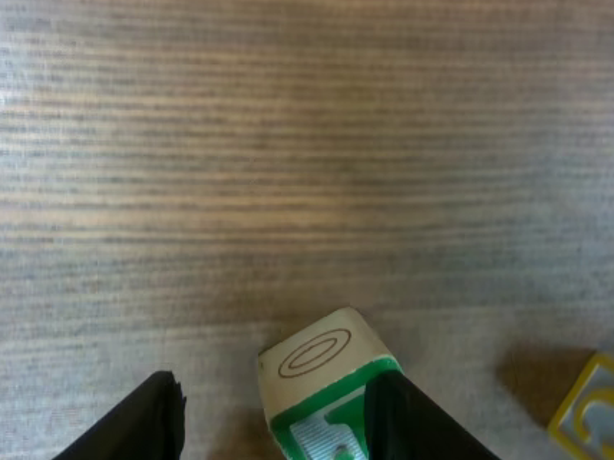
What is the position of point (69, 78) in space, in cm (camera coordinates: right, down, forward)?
(-5.6, -3.6, 10.6)

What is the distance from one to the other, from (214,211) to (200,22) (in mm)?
45

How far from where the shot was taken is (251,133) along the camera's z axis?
0.377ft

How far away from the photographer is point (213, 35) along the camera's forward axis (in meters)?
0.110

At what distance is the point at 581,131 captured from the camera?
0.425ft

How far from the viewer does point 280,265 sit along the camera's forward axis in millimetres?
122

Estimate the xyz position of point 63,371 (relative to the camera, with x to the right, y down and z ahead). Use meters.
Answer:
(-0.063, 0.037, 0.117)

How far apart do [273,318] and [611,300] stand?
100 mm

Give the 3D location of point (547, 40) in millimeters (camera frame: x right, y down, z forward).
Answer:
(62, -49, 124)

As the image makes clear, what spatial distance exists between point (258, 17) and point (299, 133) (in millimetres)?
29

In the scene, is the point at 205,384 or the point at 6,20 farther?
the point at 205,384

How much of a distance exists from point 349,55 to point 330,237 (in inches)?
1.81

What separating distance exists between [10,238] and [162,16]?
0.213ft

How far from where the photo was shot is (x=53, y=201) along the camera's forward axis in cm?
11.0

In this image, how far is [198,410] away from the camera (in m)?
0.125

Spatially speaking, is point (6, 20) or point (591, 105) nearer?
point (6, 20)

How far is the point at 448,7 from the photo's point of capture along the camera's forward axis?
0.118 m

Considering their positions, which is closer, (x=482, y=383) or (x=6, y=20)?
(x=6, y=20)

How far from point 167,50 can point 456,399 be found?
4.85 inches

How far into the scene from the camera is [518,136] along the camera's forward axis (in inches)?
5.00

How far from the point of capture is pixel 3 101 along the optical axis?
0.104 meters
